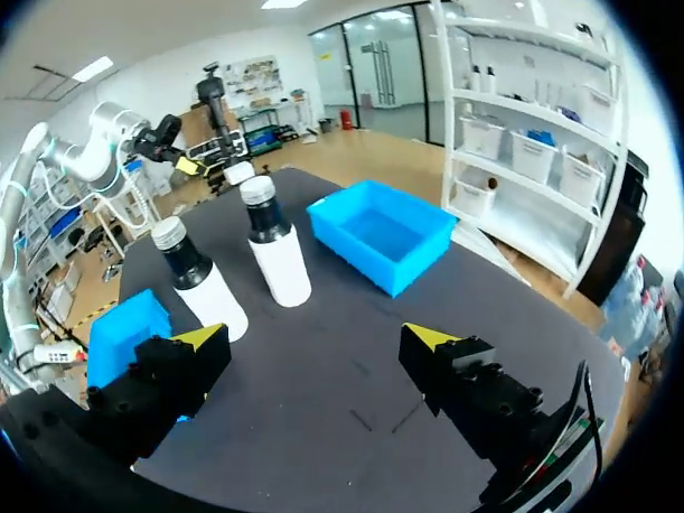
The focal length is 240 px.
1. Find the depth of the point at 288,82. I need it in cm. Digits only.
377.1
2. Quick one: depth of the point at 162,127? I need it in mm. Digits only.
338
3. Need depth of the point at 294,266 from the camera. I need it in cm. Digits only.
31.9
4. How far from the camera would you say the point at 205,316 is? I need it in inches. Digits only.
10.4
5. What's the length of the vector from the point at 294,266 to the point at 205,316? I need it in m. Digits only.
0.141
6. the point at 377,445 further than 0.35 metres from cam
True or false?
false
